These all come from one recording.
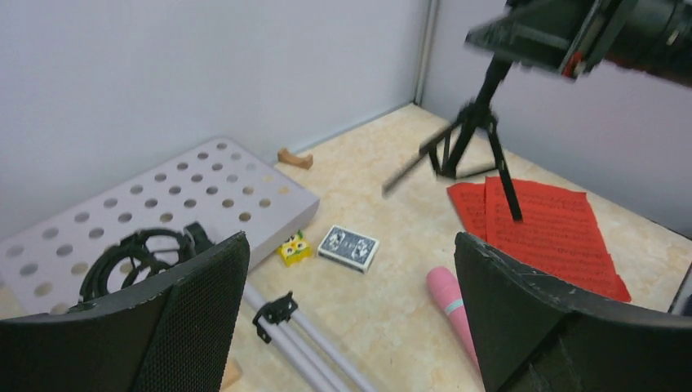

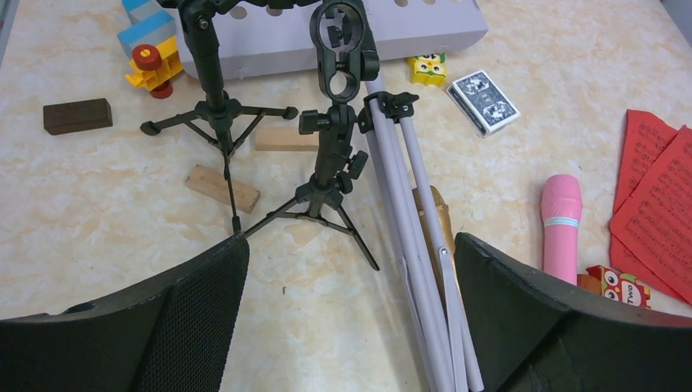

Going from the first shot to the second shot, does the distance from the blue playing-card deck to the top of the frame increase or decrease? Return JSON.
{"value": "decrease"}
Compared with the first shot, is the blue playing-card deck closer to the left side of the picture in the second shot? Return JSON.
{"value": "no"}
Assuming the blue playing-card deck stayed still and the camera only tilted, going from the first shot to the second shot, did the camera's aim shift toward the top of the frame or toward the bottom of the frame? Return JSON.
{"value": "toward the bottom of the frame"}
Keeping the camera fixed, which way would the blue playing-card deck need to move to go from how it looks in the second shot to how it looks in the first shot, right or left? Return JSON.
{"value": "left"}
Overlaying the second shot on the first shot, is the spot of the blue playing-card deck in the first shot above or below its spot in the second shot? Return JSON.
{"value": "below"}
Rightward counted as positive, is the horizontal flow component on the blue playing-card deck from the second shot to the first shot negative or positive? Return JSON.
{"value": "negative"}
